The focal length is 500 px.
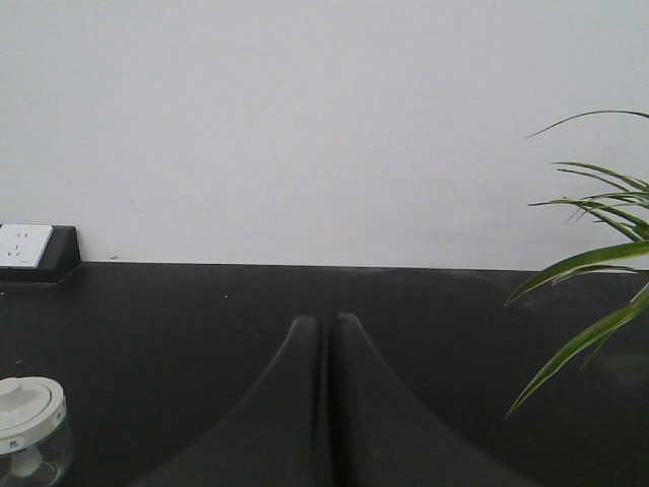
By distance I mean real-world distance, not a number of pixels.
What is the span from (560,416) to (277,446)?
0.616 metres

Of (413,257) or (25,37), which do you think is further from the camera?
(413,257)

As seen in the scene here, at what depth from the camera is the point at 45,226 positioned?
922mm

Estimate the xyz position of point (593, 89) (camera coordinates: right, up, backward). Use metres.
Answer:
(0.470, 0.237, -0.880)

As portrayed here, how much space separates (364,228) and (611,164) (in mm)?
467

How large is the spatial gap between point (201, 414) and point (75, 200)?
1.770 feet

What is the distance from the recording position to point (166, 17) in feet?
2.670

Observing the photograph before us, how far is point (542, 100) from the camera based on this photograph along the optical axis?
88.3cm

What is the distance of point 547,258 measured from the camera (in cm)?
100.6

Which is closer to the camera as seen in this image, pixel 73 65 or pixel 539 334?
pixel 539 334

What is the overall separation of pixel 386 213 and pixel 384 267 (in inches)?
4.30

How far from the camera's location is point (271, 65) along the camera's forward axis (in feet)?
2.774

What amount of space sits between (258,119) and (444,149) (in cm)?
33.8

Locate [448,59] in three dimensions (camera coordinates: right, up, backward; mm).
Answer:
(211, 281, -849)

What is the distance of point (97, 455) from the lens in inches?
19.56

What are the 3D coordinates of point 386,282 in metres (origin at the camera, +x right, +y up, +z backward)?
(0.116, -0.101, -0.908)

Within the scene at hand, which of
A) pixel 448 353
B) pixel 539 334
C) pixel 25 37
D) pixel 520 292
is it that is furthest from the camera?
pixel 25 37

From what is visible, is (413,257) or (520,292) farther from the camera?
(413,257)

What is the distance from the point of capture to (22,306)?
0.776 metres

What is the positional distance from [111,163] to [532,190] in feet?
2.528

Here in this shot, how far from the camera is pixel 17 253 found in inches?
34.68

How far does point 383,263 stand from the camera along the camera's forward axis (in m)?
0.991

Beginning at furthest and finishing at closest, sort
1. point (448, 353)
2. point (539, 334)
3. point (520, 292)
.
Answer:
1. point (539, 334)
2. point (448, 353)
3. point (520, 292)
